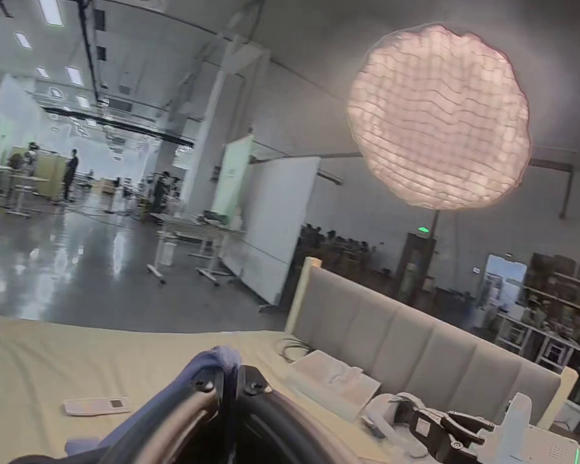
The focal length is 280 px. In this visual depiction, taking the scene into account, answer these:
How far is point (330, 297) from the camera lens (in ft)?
3.925

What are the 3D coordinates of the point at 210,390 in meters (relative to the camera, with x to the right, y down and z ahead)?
(-0.025, 0.054, 0.081)

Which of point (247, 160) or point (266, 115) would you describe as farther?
point (266, 115)

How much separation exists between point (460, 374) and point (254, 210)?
11.777 ft

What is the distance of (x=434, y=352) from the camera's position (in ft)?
2.627

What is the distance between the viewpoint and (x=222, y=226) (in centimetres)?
351.7

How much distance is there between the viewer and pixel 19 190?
12.234ft

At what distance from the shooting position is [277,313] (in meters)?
3.081

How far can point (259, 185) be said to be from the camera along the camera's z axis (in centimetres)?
408.8

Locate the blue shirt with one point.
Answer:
[223,358]

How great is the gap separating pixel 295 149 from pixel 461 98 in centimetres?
671.1

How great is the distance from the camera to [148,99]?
6613 mm

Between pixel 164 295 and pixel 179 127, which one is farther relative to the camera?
pixel 179 127

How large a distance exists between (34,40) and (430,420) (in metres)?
8.146

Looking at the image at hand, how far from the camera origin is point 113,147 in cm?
590.0

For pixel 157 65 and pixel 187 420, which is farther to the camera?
pixel 157 65

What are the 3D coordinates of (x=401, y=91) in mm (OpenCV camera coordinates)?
(503, -602, 1069)

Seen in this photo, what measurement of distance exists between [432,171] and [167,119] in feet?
24.238
